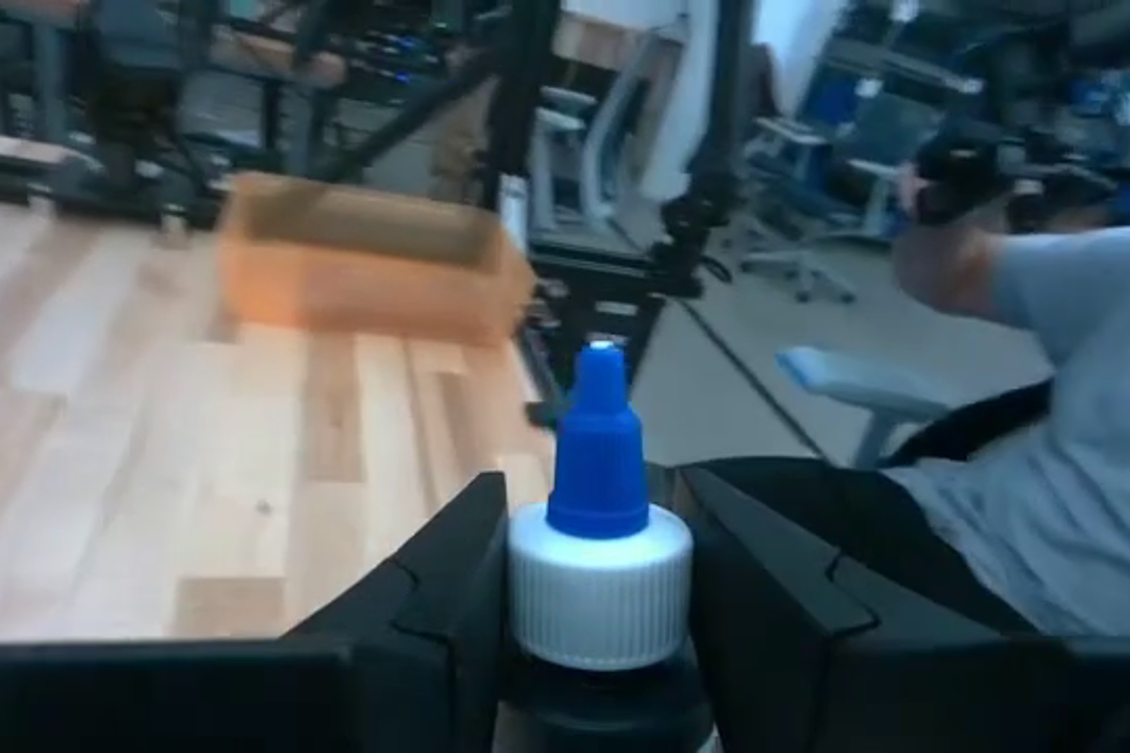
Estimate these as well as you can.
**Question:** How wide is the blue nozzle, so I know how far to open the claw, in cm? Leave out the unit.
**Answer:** 1

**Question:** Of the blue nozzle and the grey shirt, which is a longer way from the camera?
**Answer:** grey shirt

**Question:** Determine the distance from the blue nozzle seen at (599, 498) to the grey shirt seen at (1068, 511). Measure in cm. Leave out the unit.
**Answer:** 83

